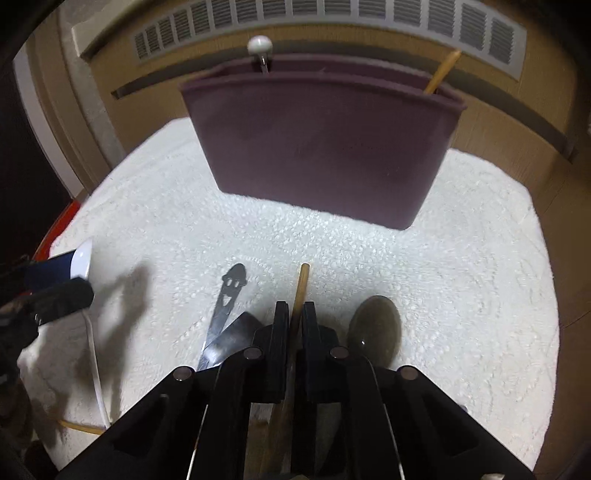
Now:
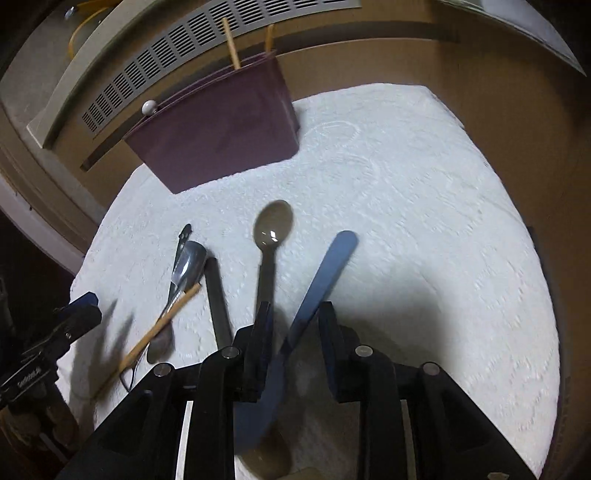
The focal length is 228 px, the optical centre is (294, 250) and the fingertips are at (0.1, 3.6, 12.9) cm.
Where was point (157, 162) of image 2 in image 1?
[215, 137]
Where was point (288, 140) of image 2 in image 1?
[411, 206]
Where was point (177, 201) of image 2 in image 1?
[225, 208]
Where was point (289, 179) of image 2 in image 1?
[401, 268]
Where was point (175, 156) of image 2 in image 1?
[245, 145]
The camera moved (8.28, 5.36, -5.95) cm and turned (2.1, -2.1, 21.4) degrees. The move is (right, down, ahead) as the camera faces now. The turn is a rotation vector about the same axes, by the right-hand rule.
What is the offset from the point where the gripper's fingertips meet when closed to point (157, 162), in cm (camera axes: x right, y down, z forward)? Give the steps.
In image 1: (215, 137)
Lens distortion: too large to triangulate
Depth: about 21.6 cm
Right of the camera: about -15.9 cm
Down from the camera: about -10.3 cm
From the fingertips = (right, down, depth) - fingertips = (-15.9, -10.3, 21.6) - (0.1, 3.6, 12.9) = (-16.0, -13.9, 8.7) cm
Between the fingers? no
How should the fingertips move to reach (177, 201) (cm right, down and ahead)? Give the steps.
In image 1: (225, 208)
Lens distortion: too large to triangulate
Depth: about 24.8 cm
Right of the camera: about -14.3 cm
Down from the camera: about -6.0 cm
From the fingertips = (right, down, depth) - fingertips = (-14.3, -6.0, 24.8) - (0.1, 3.6, 12.9) = (-14.4, -9.6, 11.9) cm
Between the fingers? no
